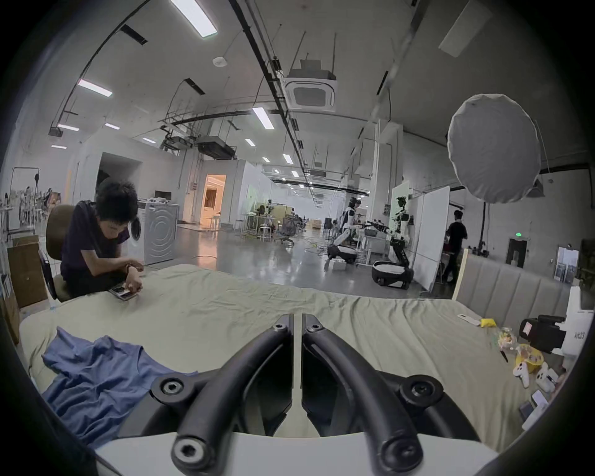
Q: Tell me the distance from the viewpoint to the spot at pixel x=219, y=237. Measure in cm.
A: 499.5cm
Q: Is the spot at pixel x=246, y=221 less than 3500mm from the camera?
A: no
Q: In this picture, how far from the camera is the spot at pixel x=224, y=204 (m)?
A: 6.846m
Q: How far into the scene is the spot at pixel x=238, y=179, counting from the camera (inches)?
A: 264.2in
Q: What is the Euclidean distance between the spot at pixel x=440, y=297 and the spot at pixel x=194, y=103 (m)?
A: 8.090m
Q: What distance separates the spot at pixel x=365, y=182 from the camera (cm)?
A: 679.9cm
